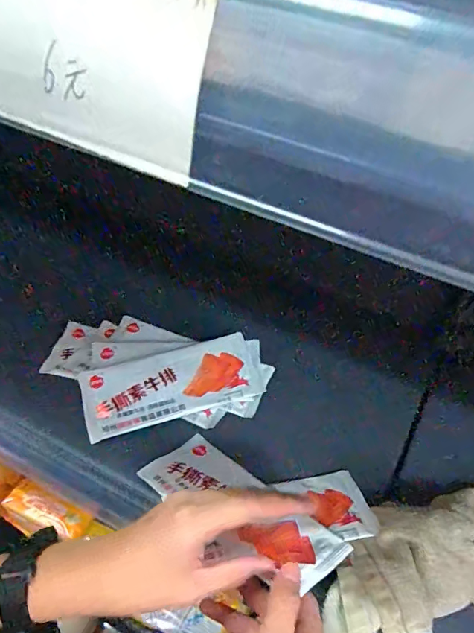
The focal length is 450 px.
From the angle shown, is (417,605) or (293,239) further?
(293,239)

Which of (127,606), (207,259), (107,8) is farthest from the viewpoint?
(207,259)

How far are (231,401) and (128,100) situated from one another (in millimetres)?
343

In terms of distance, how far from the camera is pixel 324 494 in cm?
38.5

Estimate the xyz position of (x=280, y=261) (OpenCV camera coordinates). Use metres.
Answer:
(0.043, -0.046, 0.482)

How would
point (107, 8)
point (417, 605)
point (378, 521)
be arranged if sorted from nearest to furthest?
point (107, 8) → point (417, 605) → point (378, 521)

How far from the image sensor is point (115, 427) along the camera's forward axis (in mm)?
421

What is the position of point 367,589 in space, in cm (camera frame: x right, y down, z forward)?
(10.0, 20.8, 31.0)

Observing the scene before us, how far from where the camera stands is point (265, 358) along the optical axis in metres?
0.51

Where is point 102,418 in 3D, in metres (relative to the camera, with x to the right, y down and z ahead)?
(-0.131, 0.103, 0.424)

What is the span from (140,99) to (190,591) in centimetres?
26.2

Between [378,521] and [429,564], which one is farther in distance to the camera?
[378,521]

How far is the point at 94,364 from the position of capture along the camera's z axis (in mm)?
465

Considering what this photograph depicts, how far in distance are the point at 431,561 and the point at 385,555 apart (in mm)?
34

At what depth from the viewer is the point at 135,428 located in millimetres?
420

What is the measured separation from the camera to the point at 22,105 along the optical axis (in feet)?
0.46

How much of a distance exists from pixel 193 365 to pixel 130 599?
242mm

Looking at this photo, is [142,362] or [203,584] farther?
[142,362]

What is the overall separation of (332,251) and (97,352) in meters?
0.26

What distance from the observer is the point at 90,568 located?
25.5 cm

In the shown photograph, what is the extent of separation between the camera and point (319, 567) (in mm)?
313

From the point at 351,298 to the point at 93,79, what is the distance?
0.39m

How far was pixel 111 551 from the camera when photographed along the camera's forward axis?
261mm
